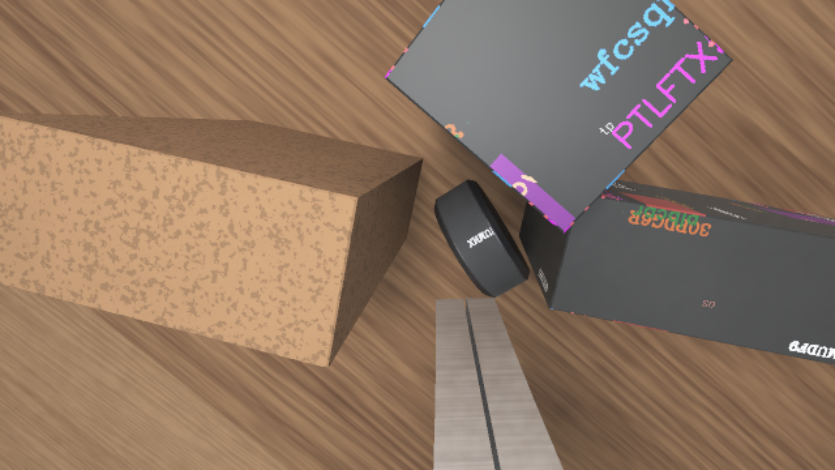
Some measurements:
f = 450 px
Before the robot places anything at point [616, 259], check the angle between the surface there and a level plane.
0 deg.

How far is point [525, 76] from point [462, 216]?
6 inches.

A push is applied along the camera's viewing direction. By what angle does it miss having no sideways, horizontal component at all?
15 deg.

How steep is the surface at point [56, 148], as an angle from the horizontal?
0 deg.

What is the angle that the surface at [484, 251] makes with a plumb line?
89 deg.

